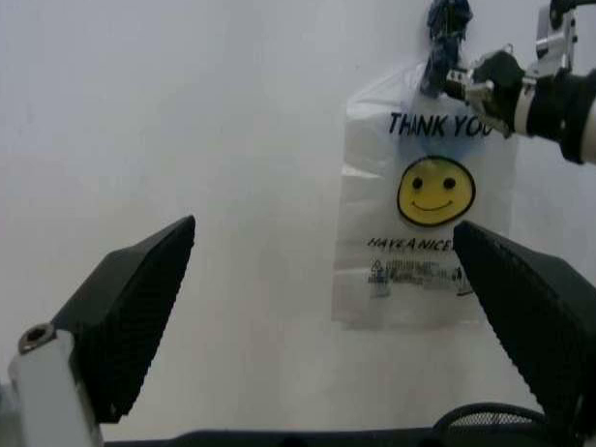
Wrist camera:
Along the viewing direction, how far away is the point at (588, 146), in metres?

0.30 metres

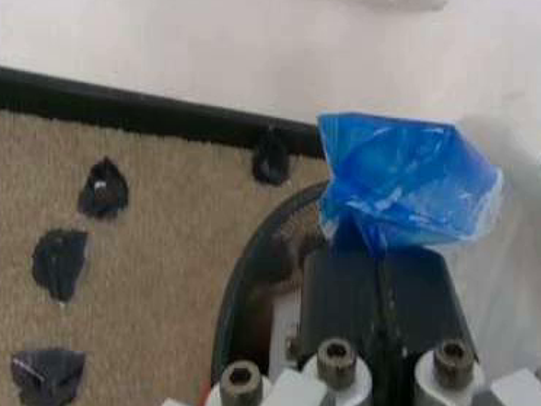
Along the viewing direction, how far away is the point at (144, 10), in metres?

0.48 metres

